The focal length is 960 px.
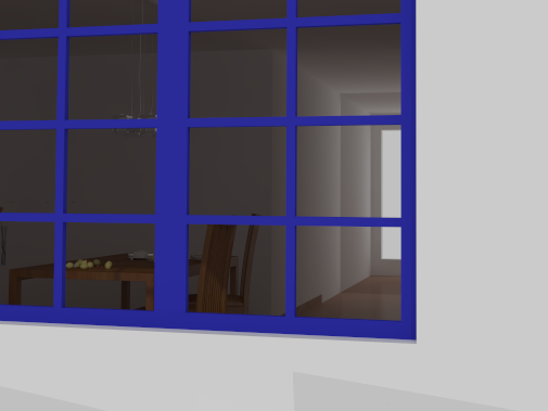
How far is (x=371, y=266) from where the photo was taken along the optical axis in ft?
49.2

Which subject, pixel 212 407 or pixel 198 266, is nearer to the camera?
pixel 212 407

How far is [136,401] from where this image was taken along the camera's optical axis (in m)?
3.29

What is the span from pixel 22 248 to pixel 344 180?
4774 millimetres

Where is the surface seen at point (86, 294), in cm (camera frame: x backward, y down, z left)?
(-893, 82, 174)

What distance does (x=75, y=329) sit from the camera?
3.34m

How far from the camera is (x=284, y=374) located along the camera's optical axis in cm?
317

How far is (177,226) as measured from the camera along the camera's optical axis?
3.34 m

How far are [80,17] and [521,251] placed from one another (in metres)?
4.85

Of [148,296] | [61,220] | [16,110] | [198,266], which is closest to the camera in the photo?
[61,220]

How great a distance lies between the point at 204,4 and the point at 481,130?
3.89 m

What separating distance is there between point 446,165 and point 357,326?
2.00ft

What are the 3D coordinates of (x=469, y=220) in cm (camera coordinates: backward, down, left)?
(-303, 5, -61)

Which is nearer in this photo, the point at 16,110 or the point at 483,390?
the point at 483,390

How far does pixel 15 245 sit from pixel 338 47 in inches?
140

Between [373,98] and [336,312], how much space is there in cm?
372

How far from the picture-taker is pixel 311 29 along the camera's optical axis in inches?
297

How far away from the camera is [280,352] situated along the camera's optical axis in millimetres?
3173

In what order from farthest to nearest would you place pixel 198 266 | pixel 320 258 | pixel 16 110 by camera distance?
pixel 320 258
pixel 16 110
pixel 198 266

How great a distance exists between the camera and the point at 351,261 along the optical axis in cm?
1302

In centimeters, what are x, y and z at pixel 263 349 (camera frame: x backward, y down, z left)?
(-319, 47, 4)

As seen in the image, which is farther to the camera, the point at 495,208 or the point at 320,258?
the point at 320,258

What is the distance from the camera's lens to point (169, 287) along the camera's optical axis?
3.35m
